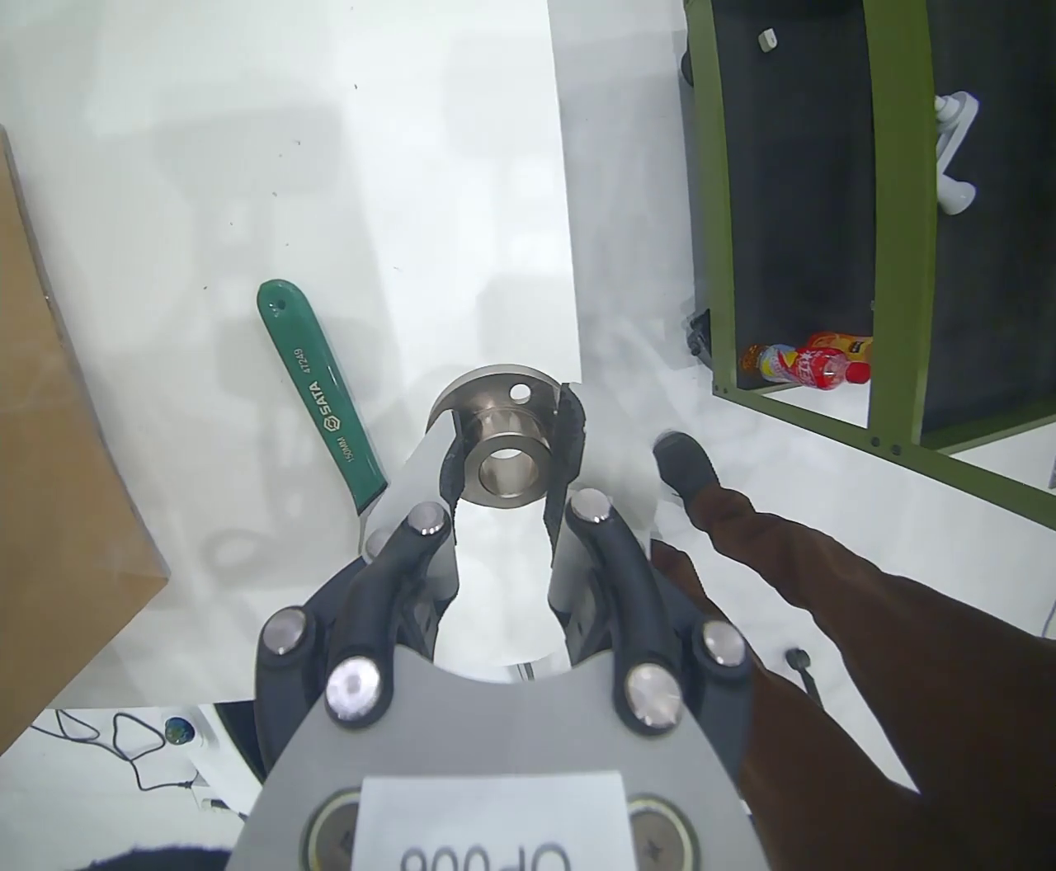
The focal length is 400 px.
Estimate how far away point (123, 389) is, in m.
0.18
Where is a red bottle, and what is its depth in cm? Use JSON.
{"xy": [813, 361], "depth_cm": 57.4}
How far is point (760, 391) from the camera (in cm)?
70.2
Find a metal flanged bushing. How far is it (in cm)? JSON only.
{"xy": [502, 466], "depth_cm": 13.6}
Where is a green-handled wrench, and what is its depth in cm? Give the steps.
Location: (322, 398)
Opposite edges: (303, 401), (344, 382)
Size in pixels = √((344 − 303)² + (401 − 382)²) = 45 px
True size ≈ 2.0 cm
Depth = focal length × true size ÷ size in pixels = 400 × 2.0 ÷ 45 = 17.8 cm
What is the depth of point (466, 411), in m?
0.13
